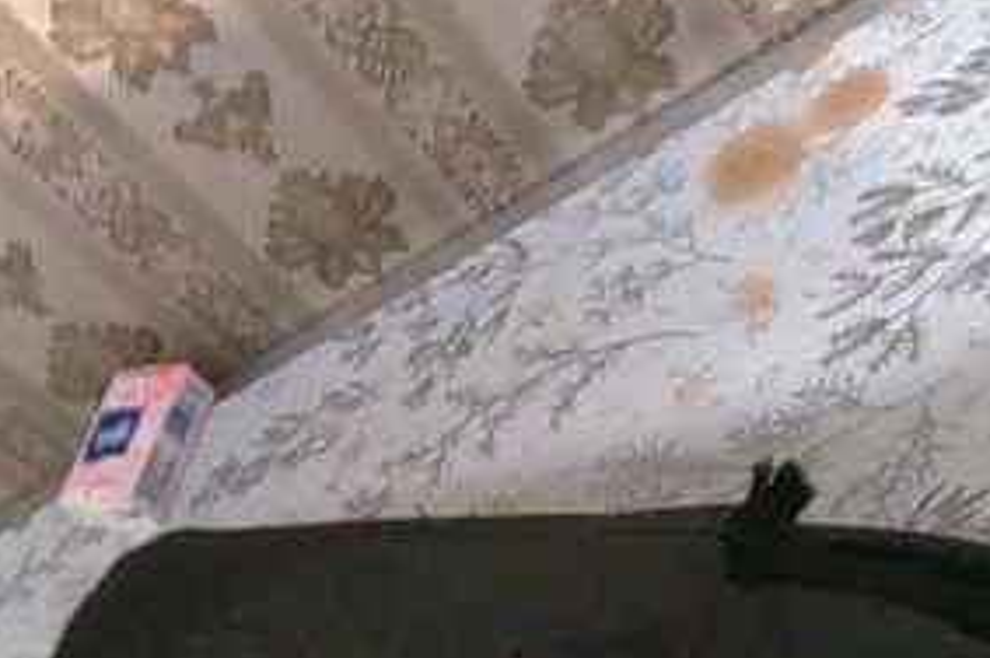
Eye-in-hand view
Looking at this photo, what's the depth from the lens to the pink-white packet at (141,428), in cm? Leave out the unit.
63.0

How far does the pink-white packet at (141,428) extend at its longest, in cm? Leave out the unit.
7.6

